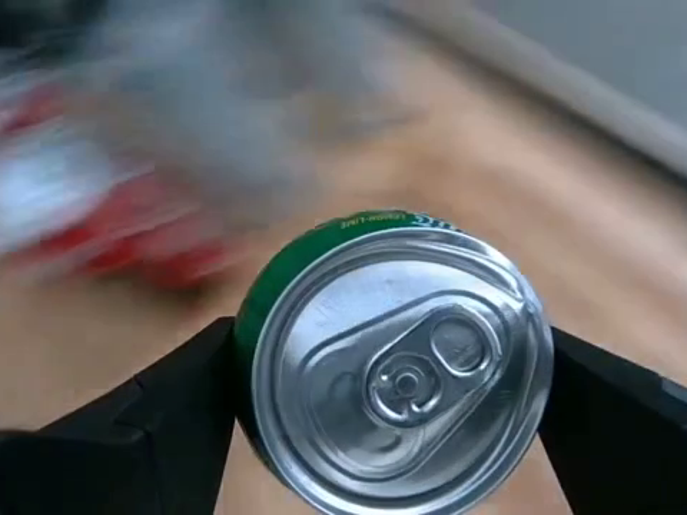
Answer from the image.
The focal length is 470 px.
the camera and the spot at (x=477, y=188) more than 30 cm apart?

Yes.

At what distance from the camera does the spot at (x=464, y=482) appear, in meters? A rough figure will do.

It's about 0.09 m away.

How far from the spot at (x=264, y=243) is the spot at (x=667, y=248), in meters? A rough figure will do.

~0.33 m

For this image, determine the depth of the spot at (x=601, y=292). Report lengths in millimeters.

381 mm.

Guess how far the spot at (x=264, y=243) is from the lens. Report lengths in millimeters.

280 mm or so.

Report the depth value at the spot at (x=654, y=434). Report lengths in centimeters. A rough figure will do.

Roughly 6 cm.

